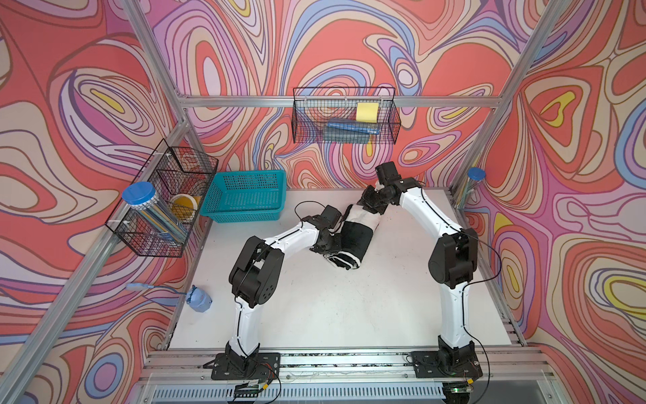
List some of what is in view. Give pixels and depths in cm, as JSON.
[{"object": "aluminium front rail", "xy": [390, 372], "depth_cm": 74.1}, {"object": "teal plastic basket", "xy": [259, 198], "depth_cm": 119.4}]
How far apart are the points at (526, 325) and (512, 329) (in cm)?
4.5
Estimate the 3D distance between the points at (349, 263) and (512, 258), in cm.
58.2
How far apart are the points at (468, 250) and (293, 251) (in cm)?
41.0
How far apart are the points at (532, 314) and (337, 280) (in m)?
0.645
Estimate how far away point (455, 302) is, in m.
0.603
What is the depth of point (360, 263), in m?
0.913
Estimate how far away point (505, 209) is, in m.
0.915
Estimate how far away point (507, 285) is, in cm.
91.9
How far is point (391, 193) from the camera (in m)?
0.708
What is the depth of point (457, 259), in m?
0.585
